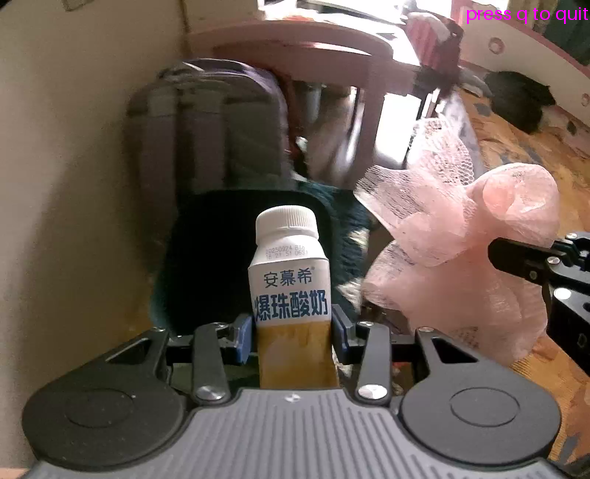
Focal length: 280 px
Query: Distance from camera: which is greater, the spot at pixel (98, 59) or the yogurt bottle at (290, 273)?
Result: My answer is the spot at pixel (98, 59).
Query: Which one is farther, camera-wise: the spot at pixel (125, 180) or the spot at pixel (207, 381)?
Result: The spot at pixel (125, 180), I'd say.
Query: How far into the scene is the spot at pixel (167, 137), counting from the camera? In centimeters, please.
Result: About 40.6 cm from the camera.
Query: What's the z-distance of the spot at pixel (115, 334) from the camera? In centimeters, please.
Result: Roughly 52.9 cm from the viewpoint.
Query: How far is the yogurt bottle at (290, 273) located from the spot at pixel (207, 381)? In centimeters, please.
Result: Roughly 7.1 cm in a straight line.
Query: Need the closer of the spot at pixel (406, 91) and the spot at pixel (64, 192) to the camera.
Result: The spot at pixel (64, 192) is in front.
